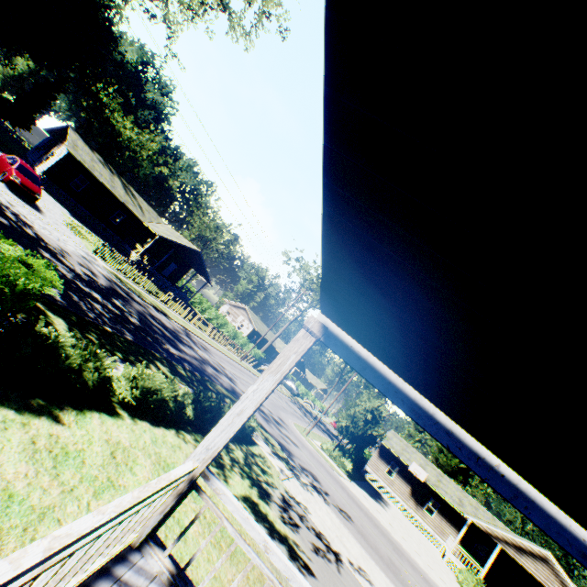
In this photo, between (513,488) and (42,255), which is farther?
(42,255)

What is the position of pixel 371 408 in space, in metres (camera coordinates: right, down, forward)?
(7.11, 10.44, 26.62)

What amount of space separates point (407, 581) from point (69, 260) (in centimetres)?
2256

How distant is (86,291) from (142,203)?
31.3 meters

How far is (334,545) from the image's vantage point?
10555 mm

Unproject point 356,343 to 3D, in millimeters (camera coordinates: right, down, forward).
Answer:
(849, 675, 3965)

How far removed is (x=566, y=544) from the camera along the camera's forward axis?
312cm

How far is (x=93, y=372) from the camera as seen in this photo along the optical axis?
6641 mm

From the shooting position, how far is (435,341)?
2.14m

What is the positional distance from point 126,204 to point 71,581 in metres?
37.9

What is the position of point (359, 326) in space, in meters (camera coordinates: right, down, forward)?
(0.74, 0.38, 3.29)

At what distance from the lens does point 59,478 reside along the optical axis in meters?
4.50

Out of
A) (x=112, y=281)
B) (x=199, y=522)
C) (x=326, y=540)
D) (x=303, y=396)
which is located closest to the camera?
(x=199, y=522)

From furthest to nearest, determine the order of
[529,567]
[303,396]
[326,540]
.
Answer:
[303,396] > [529,567] > [326,540]

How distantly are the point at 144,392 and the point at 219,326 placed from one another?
38.3 m

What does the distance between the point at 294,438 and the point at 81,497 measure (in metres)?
18.9

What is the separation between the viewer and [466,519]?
30.6 m

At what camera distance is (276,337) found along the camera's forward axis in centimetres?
4478

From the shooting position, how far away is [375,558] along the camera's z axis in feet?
42.3

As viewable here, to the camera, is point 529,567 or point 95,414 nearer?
point 95,414

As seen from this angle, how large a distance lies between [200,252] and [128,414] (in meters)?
33.1

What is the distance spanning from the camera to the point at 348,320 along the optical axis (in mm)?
3416

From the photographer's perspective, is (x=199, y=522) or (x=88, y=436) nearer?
(x=88, y=436)
